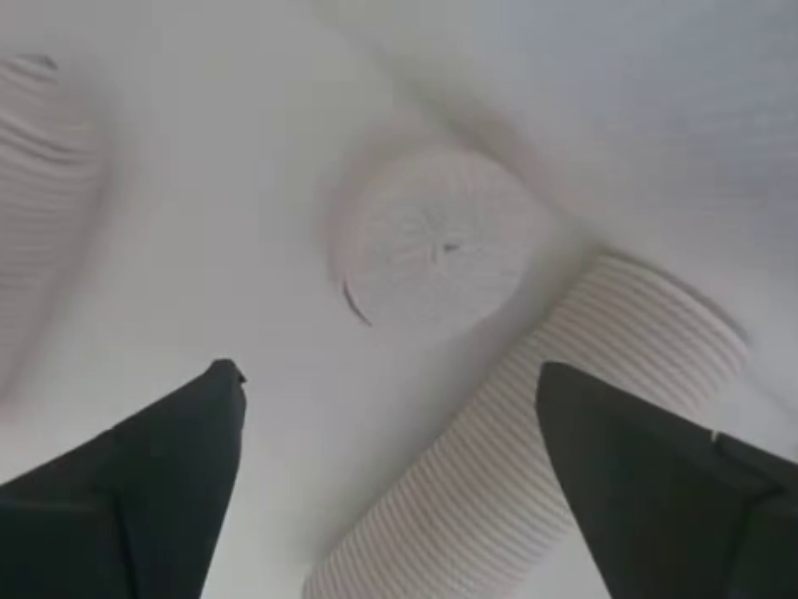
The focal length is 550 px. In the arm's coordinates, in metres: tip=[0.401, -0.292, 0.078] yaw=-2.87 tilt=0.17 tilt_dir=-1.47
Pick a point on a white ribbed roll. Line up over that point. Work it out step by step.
White ribbed roll: pixel (448, 542)
Spot straight below the gripper: (364, 319)
Offset right in the picture ~ 0.022 m
Offset up in the picture ~ -0.057 m
Picture right, in the arm's axes = (cos(yaw), sin(yaw)) = (cos(-2.87), sin(-2.87)) = (-0.963, -0.268)
Picture up, in the arm's axes = (-sin(yaw), cos(yaw)) = (0.268, -0.963)
Move = offset right * picture right + offset up * picture up = 0.022 * (-0.963, -0.268) + (-0.057) * (0.268, -0.963) = (-0.036, 0.049) m
Goal = tip + move = (0.401, -0.292) + (-0.036, 0.049) = (0.365, -0.243) m
Length of the move = sqrt((-0.036)**2 + 0.049**2) = 0.061 m
Lined up before moving (within 0.02 m)? 0.061 >= 0.02, so no
